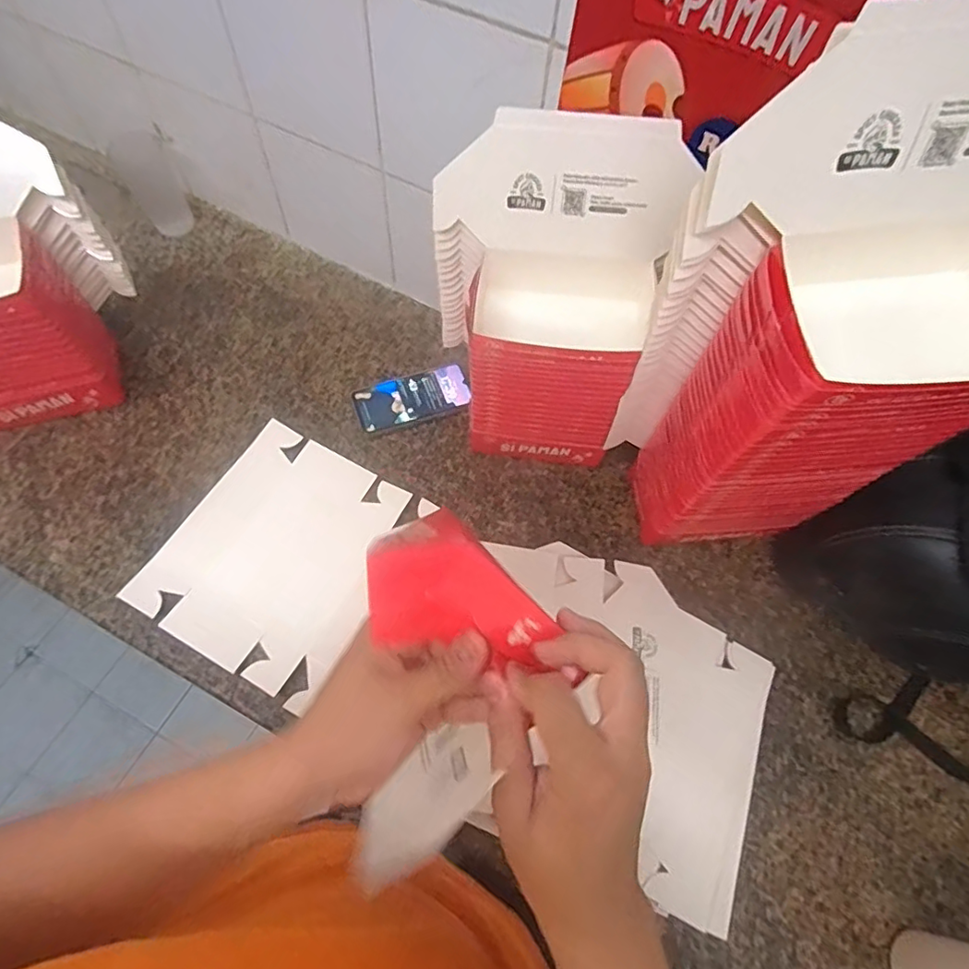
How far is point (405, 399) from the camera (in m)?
0.792
